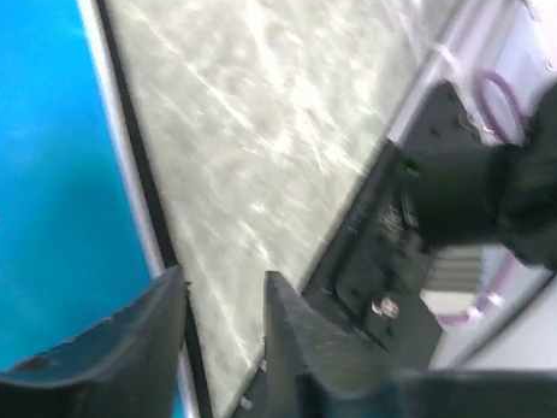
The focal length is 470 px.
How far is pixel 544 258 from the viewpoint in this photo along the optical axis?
0.25m

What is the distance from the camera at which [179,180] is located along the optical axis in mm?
220

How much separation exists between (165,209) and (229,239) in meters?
0.04

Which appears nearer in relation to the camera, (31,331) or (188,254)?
(31,331)

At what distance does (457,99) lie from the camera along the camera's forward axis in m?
0.37

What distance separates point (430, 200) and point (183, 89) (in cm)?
16.3

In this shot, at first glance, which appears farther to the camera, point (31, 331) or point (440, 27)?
point (440, 27)

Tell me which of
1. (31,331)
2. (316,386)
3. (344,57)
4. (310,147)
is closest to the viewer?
(316,386)

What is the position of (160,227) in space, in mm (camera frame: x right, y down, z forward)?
(-54, 8, 210)

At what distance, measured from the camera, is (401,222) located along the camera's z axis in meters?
0.31

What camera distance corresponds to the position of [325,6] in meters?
0.30

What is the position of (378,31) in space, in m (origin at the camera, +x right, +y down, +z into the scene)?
(0.068, -0.121, 0.331)

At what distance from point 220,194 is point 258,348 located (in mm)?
81

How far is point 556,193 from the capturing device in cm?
22.2

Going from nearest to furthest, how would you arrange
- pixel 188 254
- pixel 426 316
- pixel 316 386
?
1. pixel 316 386
2. pixel 188 254
3. pixel 426 316

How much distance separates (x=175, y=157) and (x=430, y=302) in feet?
0.70

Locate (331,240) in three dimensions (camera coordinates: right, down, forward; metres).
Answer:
(0.031, 0.018, 0.280)

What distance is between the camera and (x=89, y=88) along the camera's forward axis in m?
0.20

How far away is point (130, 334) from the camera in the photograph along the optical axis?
3.50 inches

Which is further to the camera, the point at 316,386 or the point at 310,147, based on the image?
the point at 310,147

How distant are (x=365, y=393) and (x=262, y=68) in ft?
0.78

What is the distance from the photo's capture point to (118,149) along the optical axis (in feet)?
0.66

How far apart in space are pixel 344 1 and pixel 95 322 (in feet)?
0.82
